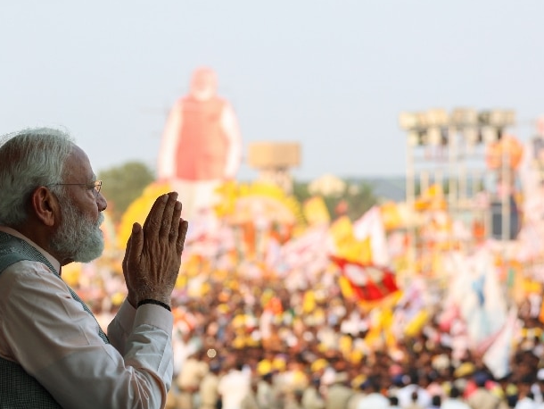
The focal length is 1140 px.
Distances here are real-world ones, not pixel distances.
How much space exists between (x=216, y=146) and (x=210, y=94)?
89 cm

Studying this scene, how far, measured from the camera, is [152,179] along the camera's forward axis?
25.3 m

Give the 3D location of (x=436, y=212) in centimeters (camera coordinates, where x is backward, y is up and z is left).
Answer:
(-1805, -13, -260)

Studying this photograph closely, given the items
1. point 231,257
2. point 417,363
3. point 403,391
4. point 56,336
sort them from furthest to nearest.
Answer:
1. point 231,257
2. point 417,363
3. point 403,391
4. point 56,336

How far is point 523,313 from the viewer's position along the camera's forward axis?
12.6 metres

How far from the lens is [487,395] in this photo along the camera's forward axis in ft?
24.0

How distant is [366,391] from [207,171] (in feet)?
37.4

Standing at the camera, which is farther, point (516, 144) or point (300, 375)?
point (516, 144)

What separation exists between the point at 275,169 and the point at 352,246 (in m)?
4.66

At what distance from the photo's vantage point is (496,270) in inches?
578

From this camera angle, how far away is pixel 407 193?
743 inches

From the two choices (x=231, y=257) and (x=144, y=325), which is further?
(x=231, y=257)

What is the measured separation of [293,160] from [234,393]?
12136mm

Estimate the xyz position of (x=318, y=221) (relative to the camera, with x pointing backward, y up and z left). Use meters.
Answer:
(-18.11, -0.26, -0.74)

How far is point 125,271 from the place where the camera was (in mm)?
1474

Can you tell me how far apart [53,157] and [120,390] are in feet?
1.04

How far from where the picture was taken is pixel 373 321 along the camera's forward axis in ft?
39.6

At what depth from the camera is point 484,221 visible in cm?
1777

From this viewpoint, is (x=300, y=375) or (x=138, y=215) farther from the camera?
(x=138, y=215)

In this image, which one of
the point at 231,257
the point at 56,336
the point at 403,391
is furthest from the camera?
the point at 231,257

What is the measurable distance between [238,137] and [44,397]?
17927 millimetres

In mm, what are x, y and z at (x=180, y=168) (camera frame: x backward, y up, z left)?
(-19037, 602, 1523)

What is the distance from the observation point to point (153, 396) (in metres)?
1.33
